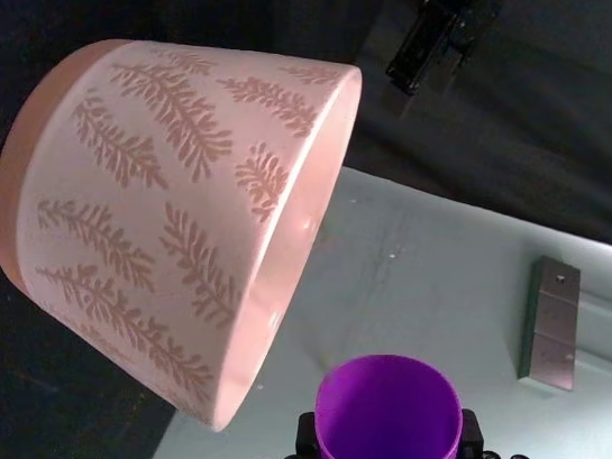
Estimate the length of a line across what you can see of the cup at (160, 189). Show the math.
Physical span ≈ 9.3 cm
Edges: (96, 347), (218, 48)
Apparent span = √((218 - 96)² + (347 - 48)²) = 323 px
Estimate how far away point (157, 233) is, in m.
0.10
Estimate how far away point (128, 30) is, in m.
0.15
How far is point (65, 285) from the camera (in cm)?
11.6
